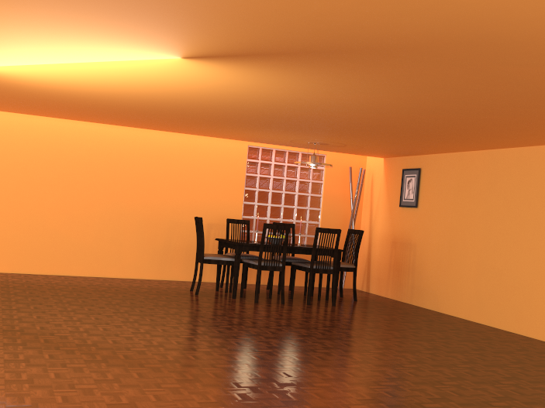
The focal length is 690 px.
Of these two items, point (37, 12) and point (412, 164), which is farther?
point (412, 164)

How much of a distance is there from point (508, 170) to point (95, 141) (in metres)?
4.43

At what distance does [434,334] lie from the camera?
5.81m

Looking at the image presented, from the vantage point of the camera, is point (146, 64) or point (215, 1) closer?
point (215, 1)

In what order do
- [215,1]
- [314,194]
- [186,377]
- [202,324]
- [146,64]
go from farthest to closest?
[314,194]
[202,324]
[146,64]
[186,377]
[215,1]

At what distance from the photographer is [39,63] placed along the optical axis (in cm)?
428

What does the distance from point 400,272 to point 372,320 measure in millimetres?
1910

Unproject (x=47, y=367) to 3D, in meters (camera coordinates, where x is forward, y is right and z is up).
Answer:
(3.55, -1.18, -0.86)

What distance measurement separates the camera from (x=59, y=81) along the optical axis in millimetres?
4885

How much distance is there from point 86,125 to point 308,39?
201 inches

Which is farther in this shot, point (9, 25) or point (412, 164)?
point (412, 164)

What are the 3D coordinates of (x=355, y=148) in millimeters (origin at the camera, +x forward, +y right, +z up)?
(7794, 932, 627)

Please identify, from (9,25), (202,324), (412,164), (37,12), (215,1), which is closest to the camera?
(215,1)

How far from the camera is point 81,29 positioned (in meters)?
3.32

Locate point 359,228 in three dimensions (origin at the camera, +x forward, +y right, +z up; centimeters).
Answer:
(909, 114, -33)

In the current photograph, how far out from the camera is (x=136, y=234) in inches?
314

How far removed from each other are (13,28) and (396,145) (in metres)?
4.56

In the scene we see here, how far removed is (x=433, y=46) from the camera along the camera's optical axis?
3128mm

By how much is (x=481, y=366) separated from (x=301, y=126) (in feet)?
8.84

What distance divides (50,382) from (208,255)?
3.86 metres

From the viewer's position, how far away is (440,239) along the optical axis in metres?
7.48

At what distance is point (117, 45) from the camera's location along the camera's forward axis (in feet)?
11.8

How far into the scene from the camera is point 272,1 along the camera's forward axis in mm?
2650
